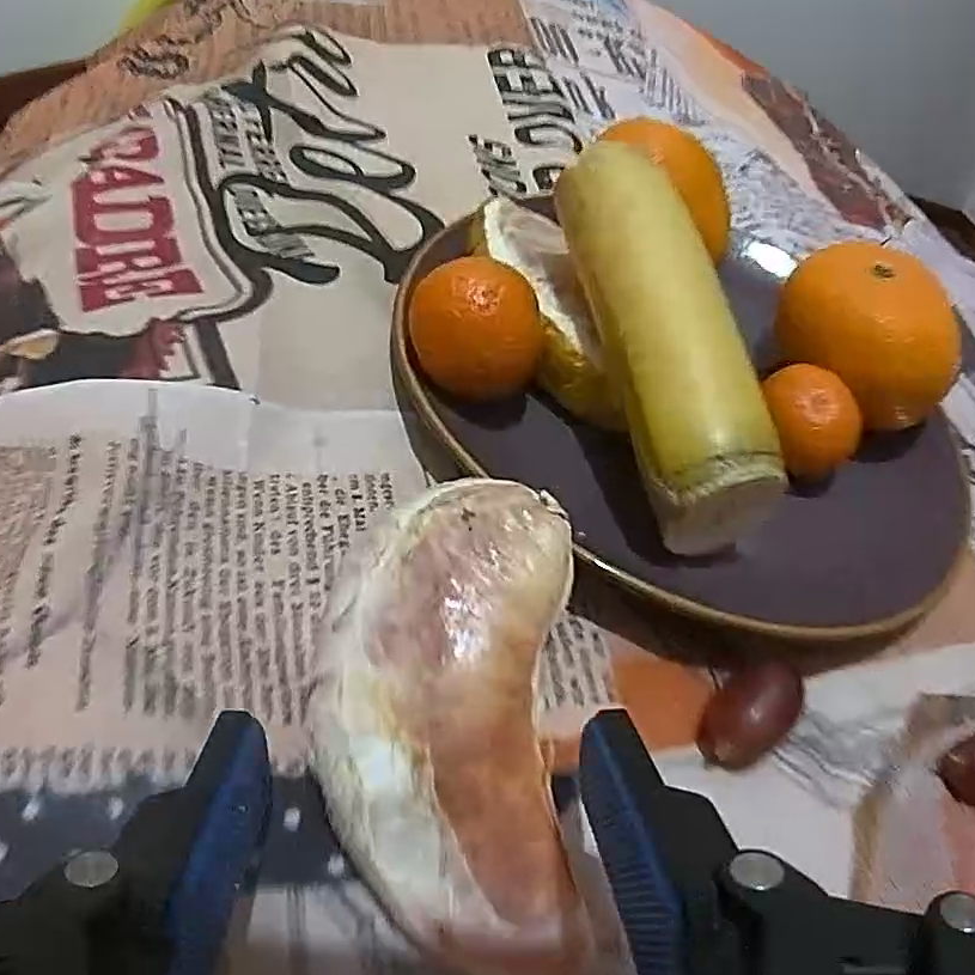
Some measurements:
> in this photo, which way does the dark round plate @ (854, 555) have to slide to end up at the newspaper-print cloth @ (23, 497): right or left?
Left
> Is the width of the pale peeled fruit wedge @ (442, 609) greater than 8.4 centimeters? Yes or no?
No
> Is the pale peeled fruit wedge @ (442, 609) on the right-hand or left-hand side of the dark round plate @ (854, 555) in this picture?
Left
